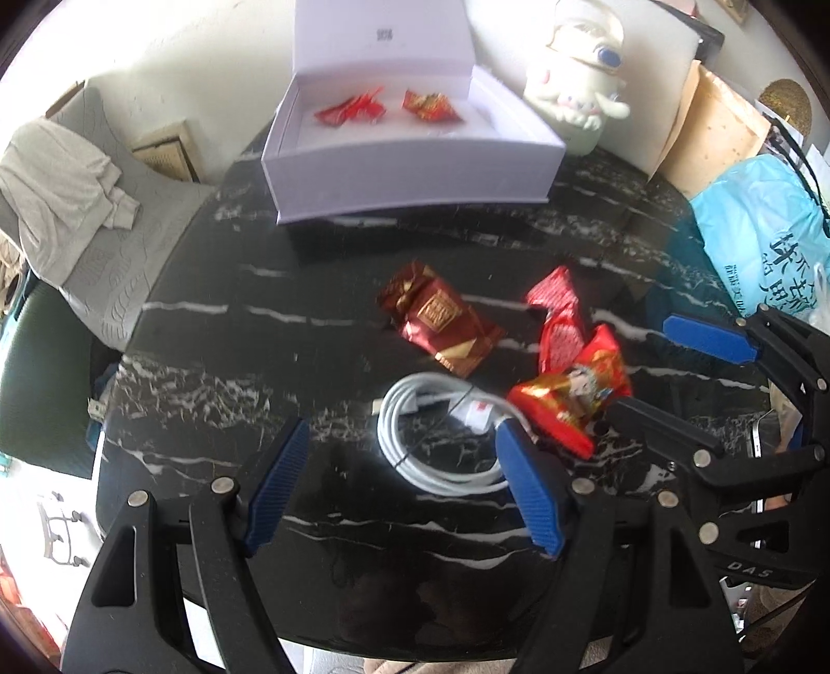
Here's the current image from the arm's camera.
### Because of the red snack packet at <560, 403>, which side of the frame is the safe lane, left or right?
left

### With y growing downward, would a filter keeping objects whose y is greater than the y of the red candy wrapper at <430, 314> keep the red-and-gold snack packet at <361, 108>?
no

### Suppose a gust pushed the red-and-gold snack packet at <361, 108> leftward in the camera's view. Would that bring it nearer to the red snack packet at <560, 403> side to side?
no

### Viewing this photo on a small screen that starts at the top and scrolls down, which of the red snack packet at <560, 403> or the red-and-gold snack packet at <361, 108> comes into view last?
the red snack packet

